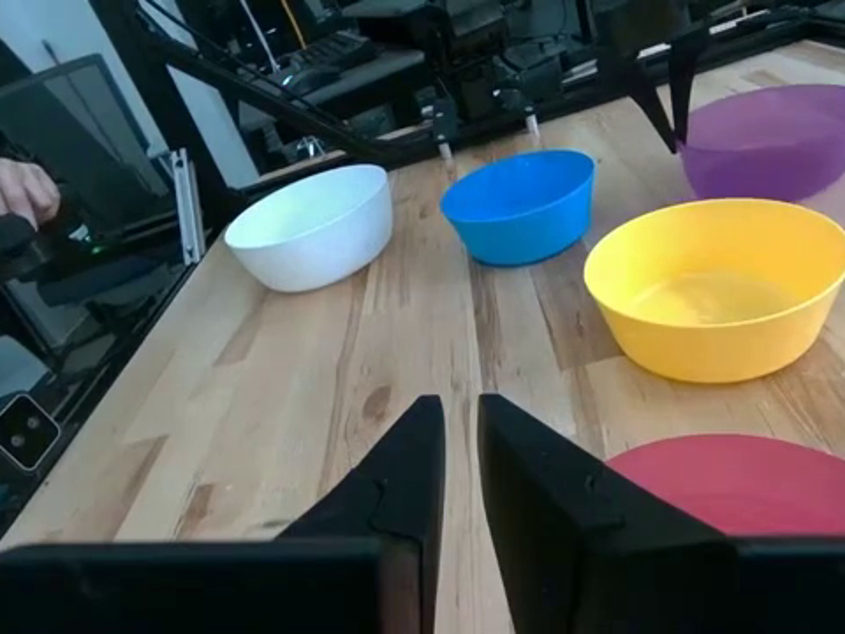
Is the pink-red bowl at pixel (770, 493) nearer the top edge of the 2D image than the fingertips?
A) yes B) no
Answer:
B
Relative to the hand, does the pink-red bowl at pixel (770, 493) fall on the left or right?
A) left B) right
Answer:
B
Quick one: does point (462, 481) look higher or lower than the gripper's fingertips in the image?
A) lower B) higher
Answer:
A
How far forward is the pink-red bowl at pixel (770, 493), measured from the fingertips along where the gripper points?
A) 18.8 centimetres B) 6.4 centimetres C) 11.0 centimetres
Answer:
B
